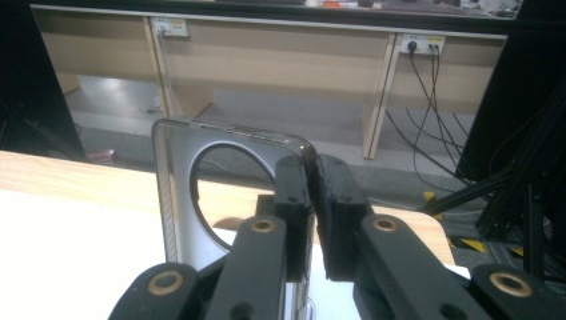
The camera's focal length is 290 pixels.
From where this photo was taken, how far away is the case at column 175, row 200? Close to 17.5 cm.
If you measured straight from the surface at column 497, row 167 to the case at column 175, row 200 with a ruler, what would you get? They're about 135.1 cm apart.
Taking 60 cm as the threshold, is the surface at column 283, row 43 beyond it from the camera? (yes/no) yes
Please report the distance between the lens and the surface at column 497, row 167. 115.8 cm from the camera.
